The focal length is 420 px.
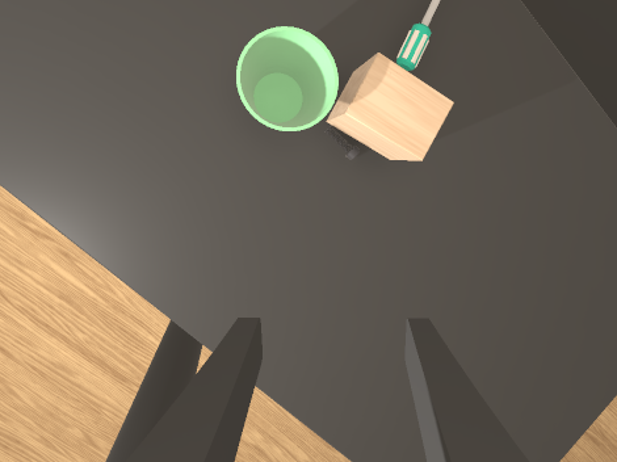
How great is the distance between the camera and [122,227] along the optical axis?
0.435 meters

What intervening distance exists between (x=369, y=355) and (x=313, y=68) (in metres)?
0.325

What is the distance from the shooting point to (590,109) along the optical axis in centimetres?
48.7

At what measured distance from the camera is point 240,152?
17.26 inches

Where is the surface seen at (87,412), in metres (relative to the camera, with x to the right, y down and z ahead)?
(-0.583, 0.479, 1.193)

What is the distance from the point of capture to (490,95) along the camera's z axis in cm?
46.6

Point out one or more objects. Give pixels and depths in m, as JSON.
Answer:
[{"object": "cup", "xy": [286, 79], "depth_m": 0.428}, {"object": "screwdriver", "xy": [420, 33], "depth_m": 0.421}, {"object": "block", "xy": [390, 110], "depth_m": 0.362}]

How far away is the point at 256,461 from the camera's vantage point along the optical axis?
4.237 ft

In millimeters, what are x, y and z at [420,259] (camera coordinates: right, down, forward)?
(132, 32, 488)

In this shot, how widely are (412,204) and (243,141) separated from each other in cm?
20.0

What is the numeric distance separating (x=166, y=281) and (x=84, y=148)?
0.498 feet

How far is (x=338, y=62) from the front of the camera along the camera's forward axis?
0.436 metres

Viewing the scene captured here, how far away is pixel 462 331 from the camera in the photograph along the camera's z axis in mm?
513

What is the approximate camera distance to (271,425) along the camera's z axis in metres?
1.279
